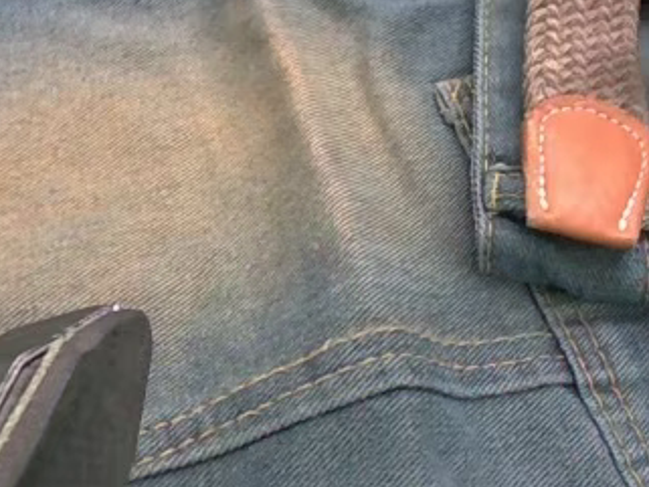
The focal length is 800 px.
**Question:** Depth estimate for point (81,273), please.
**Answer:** 0.171 m

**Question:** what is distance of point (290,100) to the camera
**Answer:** 0.195 m

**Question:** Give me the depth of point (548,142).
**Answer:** 0.185 m

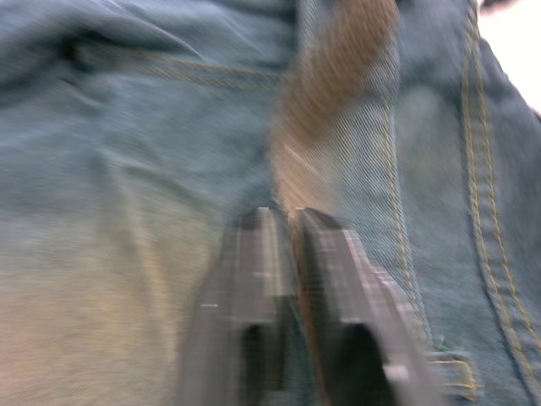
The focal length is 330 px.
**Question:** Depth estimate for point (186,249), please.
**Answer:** 0.104 m

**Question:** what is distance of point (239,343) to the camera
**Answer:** 0.055 m

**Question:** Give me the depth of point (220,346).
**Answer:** 0.054 m

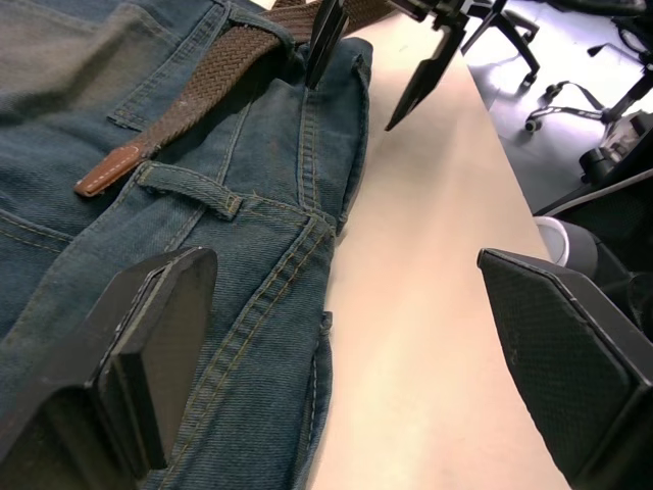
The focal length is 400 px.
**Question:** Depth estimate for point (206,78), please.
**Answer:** 0.257 m

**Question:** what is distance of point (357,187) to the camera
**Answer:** 0.284 m

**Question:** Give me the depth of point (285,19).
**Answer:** 0.299 m

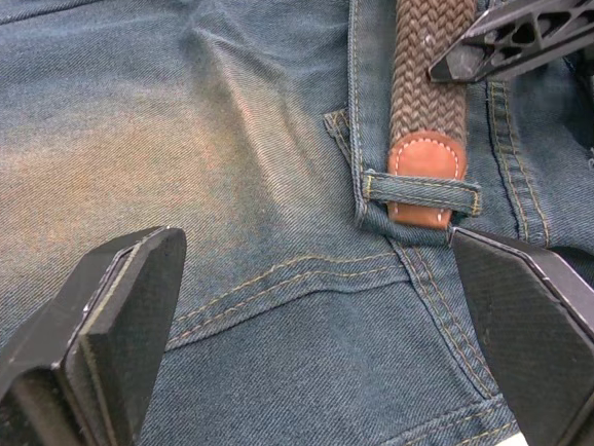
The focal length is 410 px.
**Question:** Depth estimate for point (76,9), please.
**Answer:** 0.200 m

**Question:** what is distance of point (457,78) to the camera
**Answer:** 0.164 m

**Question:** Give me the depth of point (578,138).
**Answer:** 0.195 m

